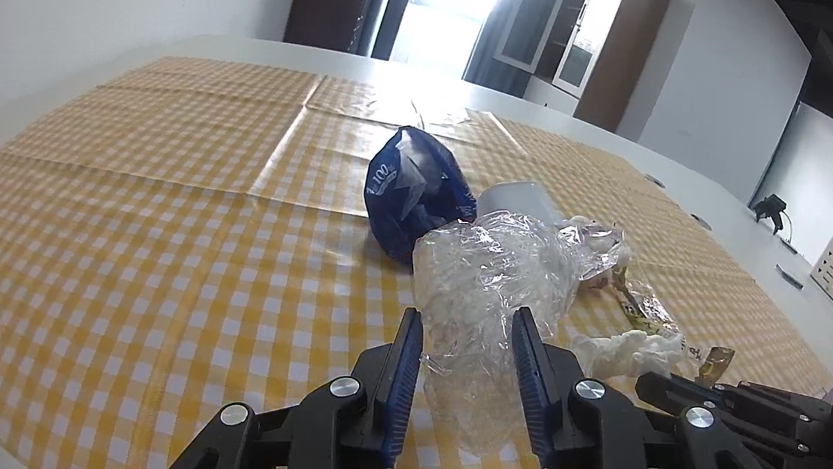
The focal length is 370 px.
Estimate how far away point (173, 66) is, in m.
0.51
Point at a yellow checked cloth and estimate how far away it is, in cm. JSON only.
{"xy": [178, 249], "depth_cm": 20.0}
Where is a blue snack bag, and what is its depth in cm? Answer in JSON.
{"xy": [416, 189], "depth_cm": 27.6}
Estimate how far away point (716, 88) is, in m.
2.18
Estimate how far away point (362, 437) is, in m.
0.07
